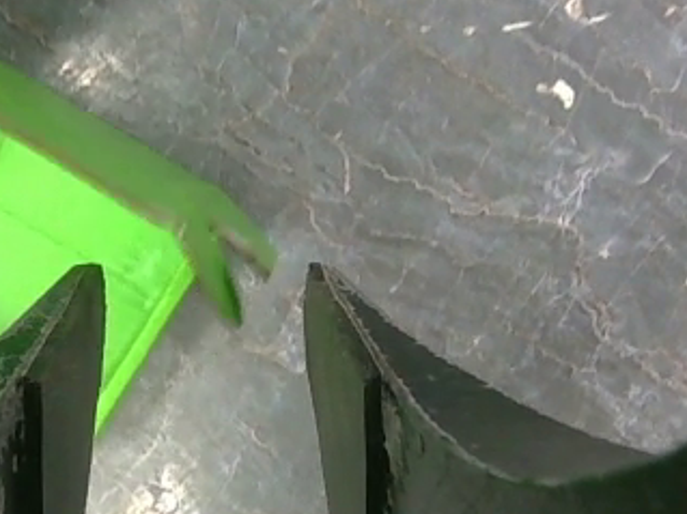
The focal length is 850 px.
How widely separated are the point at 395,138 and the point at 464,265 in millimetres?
41

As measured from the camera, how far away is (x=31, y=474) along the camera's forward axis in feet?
0.283

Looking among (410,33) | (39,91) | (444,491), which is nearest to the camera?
(444,491)

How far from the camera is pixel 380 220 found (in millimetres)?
247

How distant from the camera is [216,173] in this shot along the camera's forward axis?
0.242 m

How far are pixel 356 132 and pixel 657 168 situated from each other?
0.279ft

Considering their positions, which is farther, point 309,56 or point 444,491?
point 309,56

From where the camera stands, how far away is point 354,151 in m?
0.245

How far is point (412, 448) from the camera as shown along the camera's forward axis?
7.8cm

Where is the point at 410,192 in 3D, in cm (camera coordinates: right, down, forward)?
(1.9, -1.9, 24.7)

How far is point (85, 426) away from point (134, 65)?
5.65 inches

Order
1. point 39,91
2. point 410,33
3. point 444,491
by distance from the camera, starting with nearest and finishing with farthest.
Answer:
point 444,491
point 39,91
point 410,33

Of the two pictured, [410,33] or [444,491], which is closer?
[444,491]

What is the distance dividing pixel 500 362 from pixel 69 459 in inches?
6.43

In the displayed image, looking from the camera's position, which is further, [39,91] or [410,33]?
[410,33]

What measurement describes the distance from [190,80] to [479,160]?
0.086 m

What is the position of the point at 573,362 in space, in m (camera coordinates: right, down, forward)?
(0.064, 0.029, 0.254)

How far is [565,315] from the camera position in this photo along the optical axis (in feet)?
0.828

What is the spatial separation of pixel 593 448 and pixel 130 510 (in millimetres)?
200

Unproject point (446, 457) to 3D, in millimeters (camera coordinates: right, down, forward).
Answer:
(8, 16, 72)

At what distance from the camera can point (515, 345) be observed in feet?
0.827

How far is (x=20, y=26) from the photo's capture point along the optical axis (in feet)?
0.771

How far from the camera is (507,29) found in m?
0.245
